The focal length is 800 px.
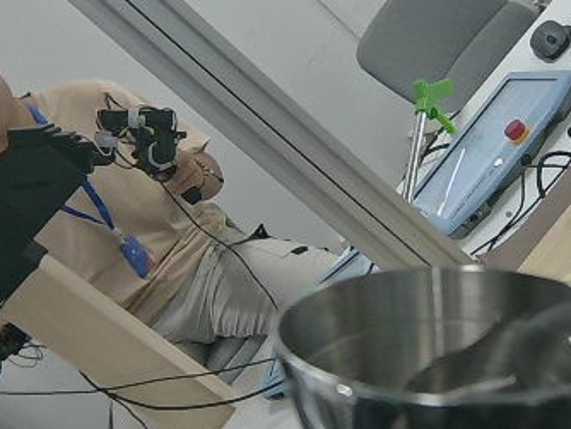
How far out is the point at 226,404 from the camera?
1.363m

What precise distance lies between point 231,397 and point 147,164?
0.419 m

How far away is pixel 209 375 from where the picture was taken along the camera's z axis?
1.404 metres

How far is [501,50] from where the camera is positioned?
206.6cm

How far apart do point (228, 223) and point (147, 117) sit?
61.8 centimetres

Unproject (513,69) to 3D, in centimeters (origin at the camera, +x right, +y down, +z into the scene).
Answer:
(40.3, -25.7, 136.1)

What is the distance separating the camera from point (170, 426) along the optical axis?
1.346 m

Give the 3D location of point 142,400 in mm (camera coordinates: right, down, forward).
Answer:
(-224, 296, 1333)

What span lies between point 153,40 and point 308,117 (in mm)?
141

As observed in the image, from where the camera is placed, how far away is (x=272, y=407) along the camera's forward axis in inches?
48.96

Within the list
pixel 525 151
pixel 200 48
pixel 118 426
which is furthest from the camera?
pixel 118 426

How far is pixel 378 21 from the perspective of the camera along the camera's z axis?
6.759ft

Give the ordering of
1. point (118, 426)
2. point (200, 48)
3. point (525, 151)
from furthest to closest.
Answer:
point (118, 426)
point (525, 151)
point (200, 48)

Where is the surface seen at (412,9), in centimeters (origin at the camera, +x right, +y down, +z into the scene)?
(33.7, -54.6, 206.4)

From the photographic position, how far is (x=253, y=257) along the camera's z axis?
1.643 meters

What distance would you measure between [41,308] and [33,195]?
0.580 feet

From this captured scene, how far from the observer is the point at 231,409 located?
1367mm

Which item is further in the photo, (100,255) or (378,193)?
(100,255)

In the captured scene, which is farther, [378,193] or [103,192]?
[103,192]

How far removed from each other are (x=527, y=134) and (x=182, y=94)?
573 millimetres

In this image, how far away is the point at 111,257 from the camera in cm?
174.3

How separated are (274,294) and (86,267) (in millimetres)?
425
